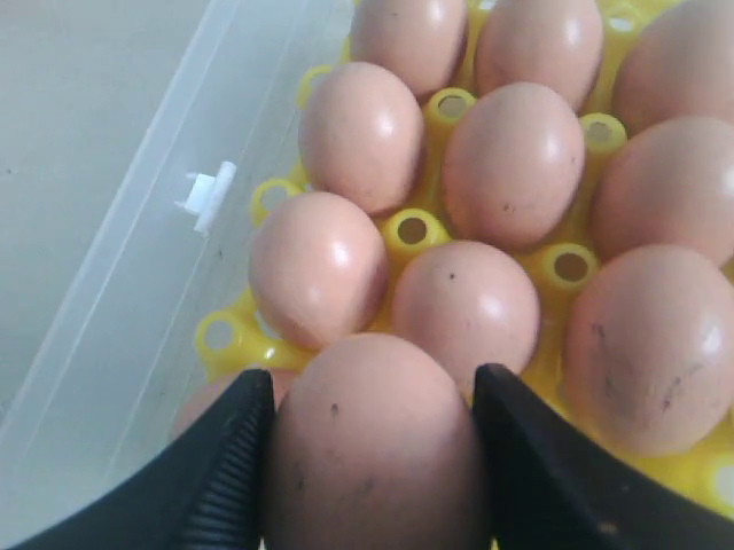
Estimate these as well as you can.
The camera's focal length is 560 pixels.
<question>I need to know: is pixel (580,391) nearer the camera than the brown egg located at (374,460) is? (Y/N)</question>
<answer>N</answer>
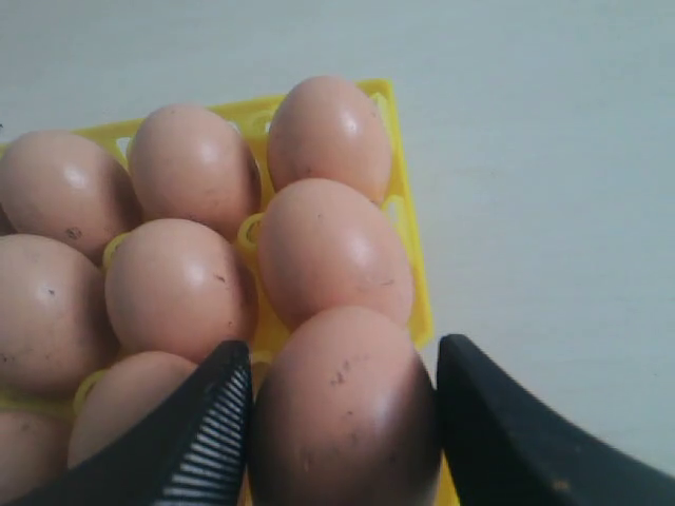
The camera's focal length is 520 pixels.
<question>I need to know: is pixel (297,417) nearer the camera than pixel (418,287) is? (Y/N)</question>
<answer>Y</answer>
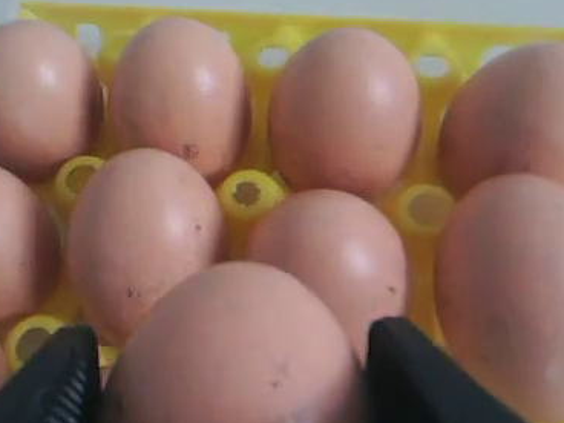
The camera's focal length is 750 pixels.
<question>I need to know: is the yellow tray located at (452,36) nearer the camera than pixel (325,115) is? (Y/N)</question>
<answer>N</answer>
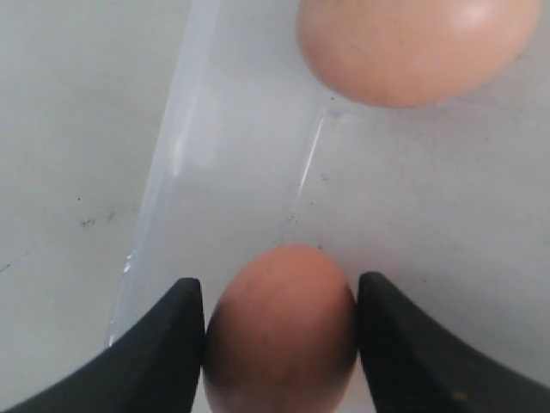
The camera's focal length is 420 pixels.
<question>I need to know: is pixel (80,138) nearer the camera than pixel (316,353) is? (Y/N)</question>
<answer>N</answer>
